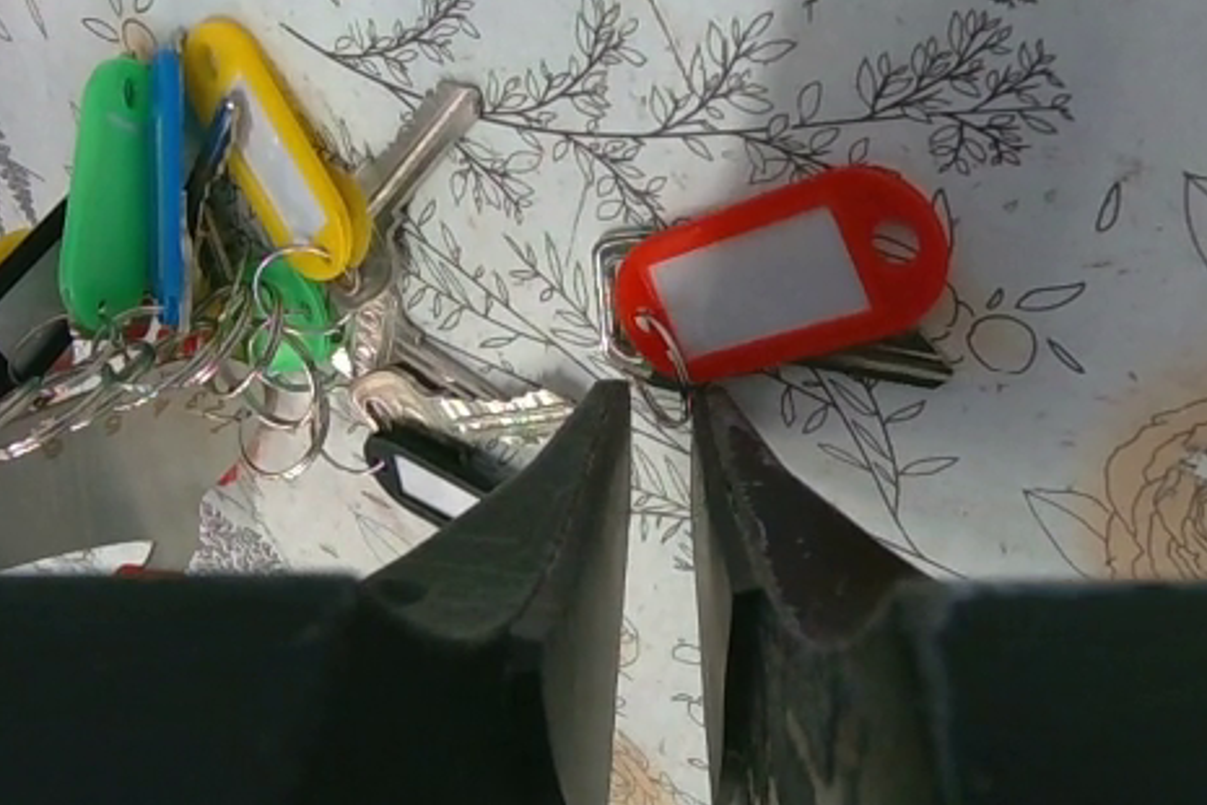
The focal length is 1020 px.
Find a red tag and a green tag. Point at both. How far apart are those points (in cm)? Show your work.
Red tag: at (826, 266), depth ≈ 12.8 cm
Green tag: at (105, 229), depth ≈ 17.0 cm
Offset across the image ≈ 11.5 cm
Depth offset = 17.0 - 12.8 = 4.2 cm
Straight-line distance = √(offset across the image² + depth offset²) = √(11.5² + 4.2²) = 12.2 cm
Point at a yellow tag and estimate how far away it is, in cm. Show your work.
Pixel: (279, 170)
Edges: (197, 26), (335, 276)
Size in the image = √((335 - 197)² + (276 - 26)²) = 286 px
Physical size ≈ 4.8 cm
Depth = focal length · physical size / size in the image = 1020 · 4.8 / 286 = 17.1 cm
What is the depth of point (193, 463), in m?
0.203
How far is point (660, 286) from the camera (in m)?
0.141
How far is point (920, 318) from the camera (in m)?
0.126
